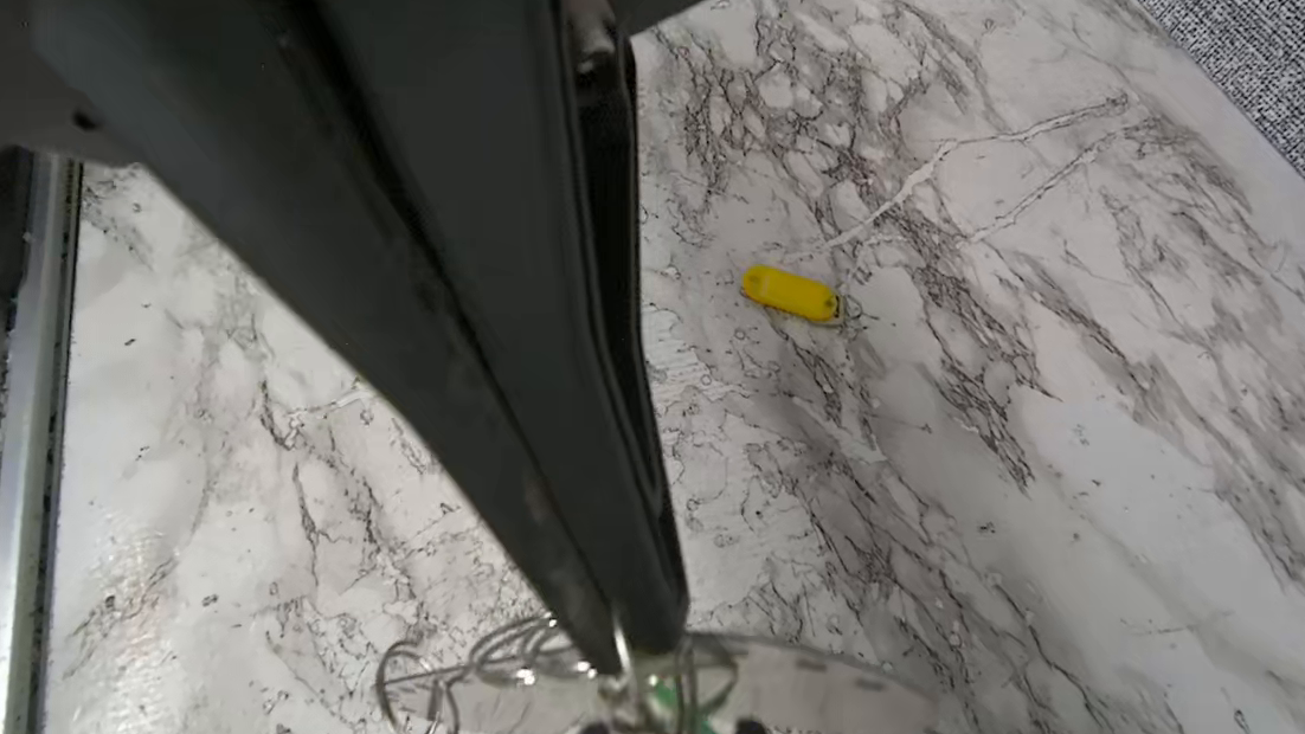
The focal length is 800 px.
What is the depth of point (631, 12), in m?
0.12
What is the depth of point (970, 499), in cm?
35.6
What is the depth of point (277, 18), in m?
0.07
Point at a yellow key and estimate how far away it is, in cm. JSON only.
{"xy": [789, 297], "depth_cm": 39.5}
